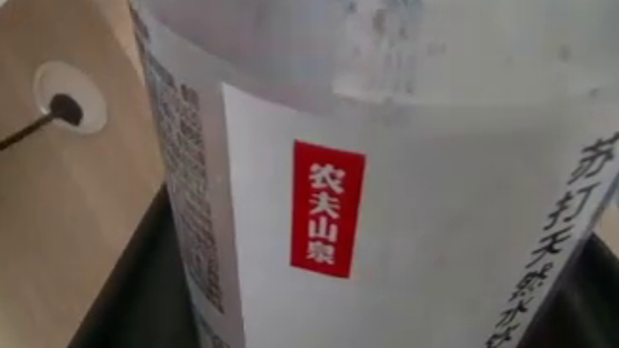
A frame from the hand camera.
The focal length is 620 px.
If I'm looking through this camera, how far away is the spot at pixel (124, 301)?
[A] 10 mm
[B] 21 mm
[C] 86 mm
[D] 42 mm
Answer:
[C]
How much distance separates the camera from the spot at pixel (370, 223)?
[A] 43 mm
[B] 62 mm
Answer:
[B]
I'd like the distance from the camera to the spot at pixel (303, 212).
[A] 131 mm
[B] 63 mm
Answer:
[B]
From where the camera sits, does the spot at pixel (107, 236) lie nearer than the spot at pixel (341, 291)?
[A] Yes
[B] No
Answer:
[B]
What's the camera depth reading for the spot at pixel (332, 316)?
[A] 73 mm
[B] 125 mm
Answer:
[A]
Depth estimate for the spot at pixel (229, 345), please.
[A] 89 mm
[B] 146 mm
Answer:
[A]
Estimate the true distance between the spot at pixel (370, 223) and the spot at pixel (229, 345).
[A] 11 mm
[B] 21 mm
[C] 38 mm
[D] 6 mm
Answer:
[C]
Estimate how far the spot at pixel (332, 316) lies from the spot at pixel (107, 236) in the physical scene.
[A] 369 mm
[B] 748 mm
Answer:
[A]
